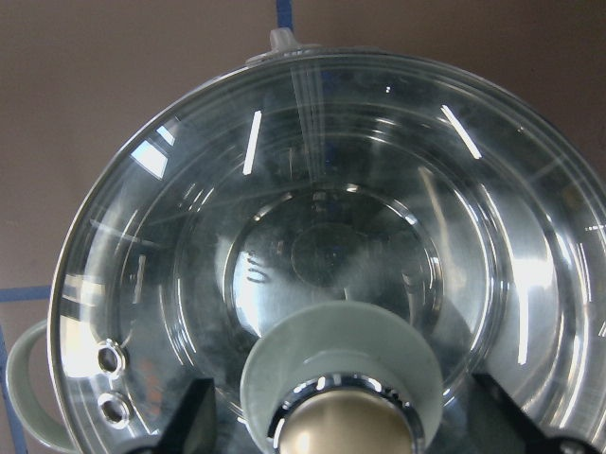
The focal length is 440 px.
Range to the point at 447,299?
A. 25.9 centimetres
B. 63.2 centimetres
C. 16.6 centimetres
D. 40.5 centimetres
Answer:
A
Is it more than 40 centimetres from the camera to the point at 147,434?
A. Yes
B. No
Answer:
B
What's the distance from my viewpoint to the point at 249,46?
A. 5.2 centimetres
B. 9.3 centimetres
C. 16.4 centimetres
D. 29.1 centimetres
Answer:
D
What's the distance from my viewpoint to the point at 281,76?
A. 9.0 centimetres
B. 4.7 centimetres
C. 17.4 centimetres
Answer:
C
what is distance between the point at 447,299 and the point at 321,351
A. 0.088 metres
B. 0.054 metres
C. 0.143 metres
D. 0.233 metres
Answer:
C
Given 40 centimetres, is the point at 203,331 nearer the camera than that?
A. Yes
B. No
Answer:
A
